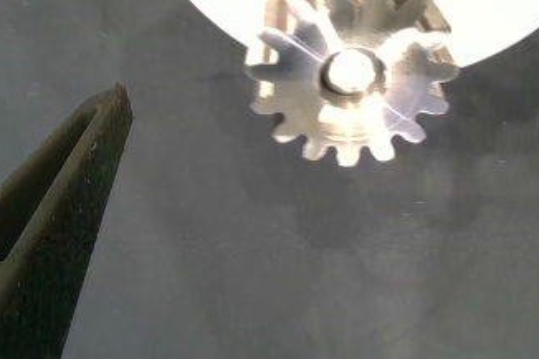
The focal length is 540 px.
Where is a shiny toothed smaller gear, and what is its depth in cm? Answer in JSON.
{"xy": [351, 67], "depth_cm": 12.4}
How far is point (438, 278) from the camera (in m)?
0.220
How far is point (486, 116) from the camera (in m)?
0.180
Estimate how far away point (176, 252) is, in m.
0.210
